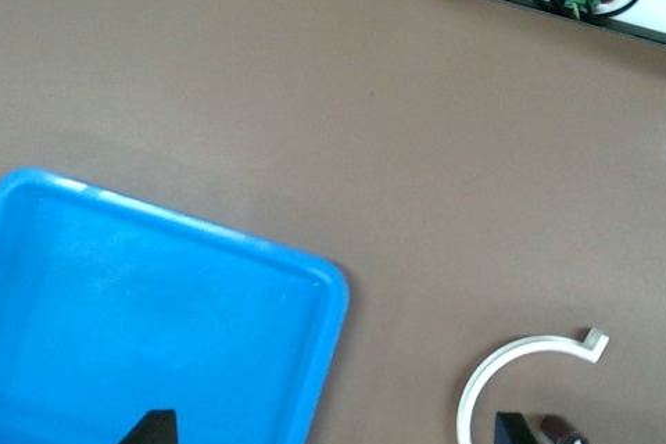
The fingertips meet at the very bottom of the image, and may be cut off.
1. Relative to the gripper, is the blue tray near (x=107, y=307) on the left?
Yep.
